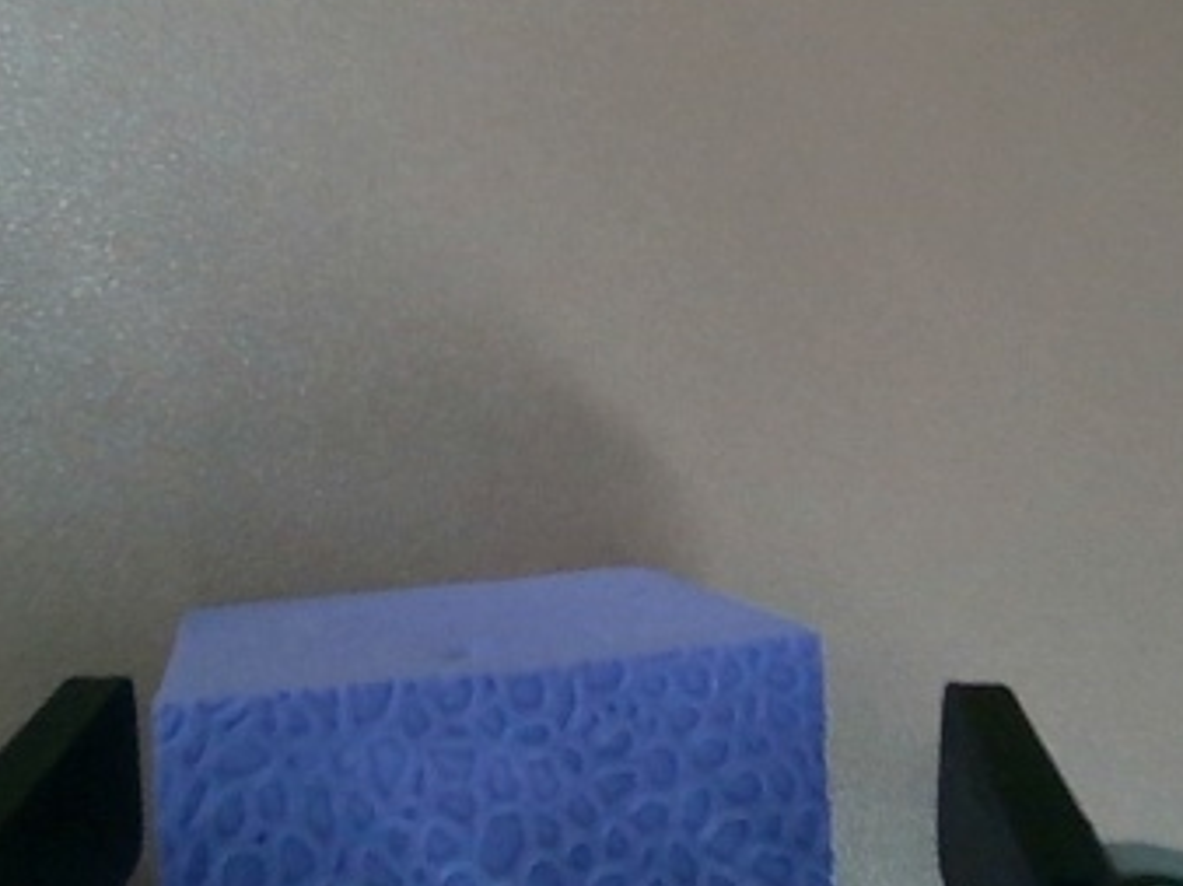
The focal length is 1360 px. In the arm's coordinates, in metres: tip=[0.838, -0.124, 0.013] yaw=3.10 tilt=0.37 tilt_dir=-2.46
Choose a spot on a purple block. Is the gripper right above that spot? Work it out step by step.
Purple block: at (491, 824)
Where the gripper would land: (538, 759)
Gap right in the image ≈ -0.014 m
Gap up in the image ≈ 0.004 m
Image right, in the arm's axes = (cos(yaw), sin(yaw)) = (cos(3.10), sin(3.10)) = (-0.999, 0.042)
Image up, in the arm's axes = (-sin(yaw), cos(yaw)) = (-0.042, -0.999)
Move = gap right × image right + gap up × image up = -0.014 × (-0.999, 0.042) + 0.004 × (-0.042, -0.999) = (0.014, -0.005) m
Target = tip + move = (0.838, -0.124) + (0.014, -0.005) = (0.852, -0.129) m
Distance to move = √(0.014² + (-0.005)²) = 0.015 m
Lined up (within 0.02 m)? 0.015 < 0.02, so yes
